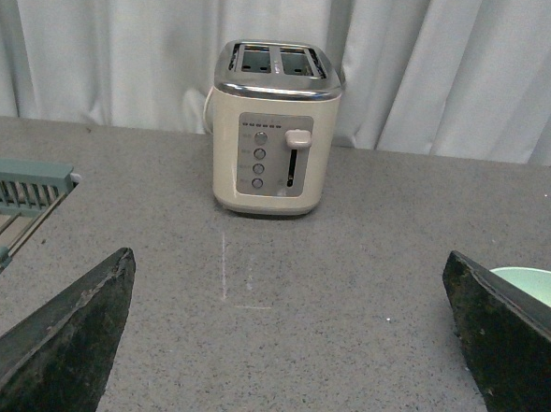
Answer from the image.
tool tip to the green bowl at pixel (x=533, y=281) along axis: 7.7 in
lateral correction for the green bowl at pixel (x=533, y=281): Right 10.7 in
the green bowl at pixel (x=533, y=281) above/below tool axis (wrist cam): Down 7.7 in
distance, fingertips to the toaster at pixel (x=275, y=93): 13.2 in
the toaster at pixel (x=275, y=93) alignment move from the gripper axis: Right 0.7 in, down 1.7 in
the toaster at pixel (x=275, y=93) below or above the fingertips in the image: Above
